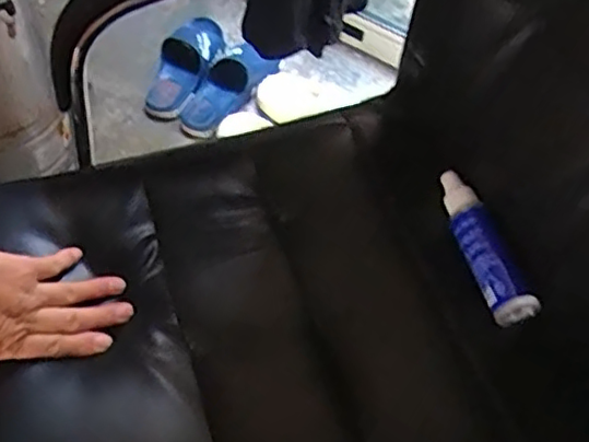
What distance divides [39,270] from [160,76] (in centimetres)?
91.3

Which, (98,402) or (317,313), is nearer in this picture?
(98,402)

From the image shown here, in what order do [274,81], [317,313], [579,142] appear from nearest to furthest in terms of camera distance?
[579,142]
[317,313]
[274,81]

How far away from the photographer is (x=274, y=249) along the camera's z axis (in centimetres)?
58.6

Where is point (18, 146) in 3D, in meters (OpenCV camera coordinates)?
(-0.472, -0.128, 1.144)

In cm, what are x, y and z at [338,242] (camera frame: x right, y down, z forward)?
(3.8, 1.8, 59.1)

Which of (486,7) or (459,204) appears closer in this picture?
(486,7)

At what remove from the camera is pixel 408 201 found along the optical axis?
23.96 inches

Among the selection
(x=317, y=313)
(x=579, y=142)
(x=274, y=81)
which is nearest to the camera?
(x=579, y=142)

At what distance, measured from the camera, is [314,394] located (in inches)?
20.58

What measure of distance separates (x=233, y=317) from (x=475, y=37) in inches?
11.77

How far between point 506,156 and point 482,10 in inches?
4.61

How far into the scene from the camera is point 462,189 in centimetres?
59.4

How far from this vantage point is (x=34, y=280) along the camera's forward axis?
1.682ft

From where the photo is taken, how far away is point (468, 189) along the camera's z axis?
0.592 m

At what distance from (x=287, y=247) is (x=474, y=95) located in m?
0.201

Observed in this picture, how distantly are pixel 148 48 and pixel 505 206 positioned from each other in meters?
1.018

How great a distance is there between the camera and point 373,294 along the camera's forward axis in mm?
567

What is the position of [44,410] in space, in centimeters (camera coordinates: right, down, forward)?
(-18.6, 14.1, 49.8)

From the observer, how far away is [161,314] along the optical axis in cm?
54.6

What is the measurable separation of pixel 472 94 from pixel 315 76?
31.57 inches

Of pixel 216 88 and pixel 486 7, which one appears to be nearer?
pixel 486 7

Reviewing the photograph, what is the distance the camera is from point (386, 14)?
57.13 inches
